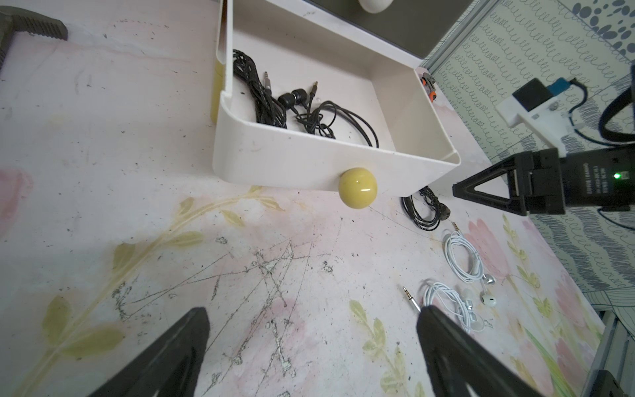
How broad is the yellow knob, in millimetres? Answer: About 28 mm
